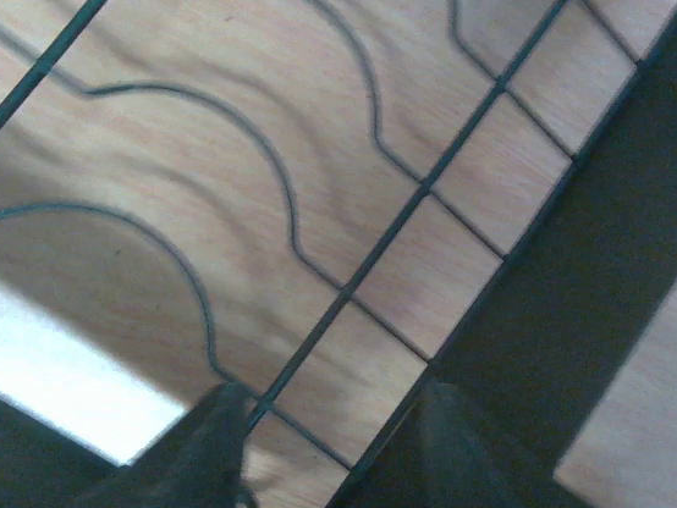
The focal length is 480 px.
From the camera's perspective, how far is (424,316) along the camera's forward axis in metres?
0.159

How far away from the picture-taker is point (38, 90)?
0.410 feet

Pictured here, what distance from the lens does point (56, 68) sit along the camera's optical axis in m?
0.125

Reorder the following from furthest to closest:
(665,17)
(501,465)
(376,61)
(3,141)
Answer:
1. (665,17)
2. (376,61)
3. (3,141)
4. (501,465)

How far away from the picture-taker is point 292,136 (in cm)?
14.2

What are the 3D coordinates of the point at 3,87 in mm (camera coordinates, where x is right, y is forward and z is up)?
(-88, 123, 44)

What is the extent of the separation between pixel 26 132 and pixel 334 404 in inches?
4.68

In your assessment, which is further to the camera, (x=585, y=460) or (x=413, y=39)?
(x=585, y=460)

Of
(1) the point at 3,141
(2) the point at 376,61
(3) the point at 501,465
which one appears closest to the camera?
(3) the point at 501,465

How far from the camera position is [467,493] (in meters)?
0.072

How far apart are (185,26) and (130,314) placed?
0.083 metres

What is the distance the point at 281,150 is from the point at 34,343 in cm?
8.8

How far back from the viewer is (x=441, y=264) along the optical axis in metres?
0.157

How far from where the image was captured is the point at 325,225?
147 millimetres

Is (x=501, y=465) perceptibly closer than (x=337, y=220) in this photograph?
Yes

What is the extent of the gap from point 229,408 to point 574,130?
144mm

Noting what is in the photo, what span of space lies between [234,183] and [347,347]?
0.062 metres

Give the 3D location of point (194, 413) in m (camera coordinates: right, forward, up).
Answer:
(-0.023, 0.077, -0.025)

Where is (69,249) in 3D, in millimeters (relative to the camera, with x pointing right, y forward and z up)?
(-75, 131, 1)

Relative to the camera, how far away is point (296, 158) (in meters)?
0.143

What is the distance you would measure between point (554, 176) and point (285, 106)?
3.68 inches

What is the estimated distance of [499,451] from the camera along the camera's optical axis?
65 millimetres
